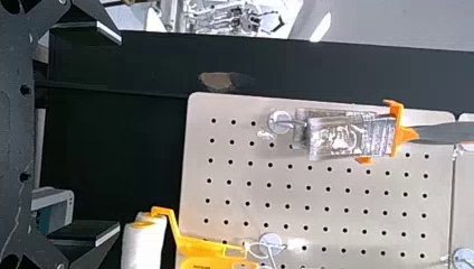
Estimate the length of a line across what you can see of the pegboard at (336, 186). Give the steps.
Actual size ≈ 39.8 cm
Edges: (183, 175), (451, 196)
Size in the image = √((451 − 183)² + (196 − 175)²) = 269 px
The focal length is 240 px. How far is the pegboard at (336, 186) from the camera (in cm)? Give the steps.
Distance = focal length × actual size ÷ size in the image = 240 × 39.8 ÷ 269 = 35.5 cm
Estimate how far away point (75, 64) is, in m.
0.40
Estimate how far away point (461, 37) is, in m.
1.59
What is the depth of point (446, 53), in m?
0.39
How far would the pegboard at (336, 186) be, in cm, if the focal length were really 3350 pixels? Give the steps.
Distance = focal length × actual size ÷ size in the image = 3350 × 39.8 ÷ 269 = 495.7 cm
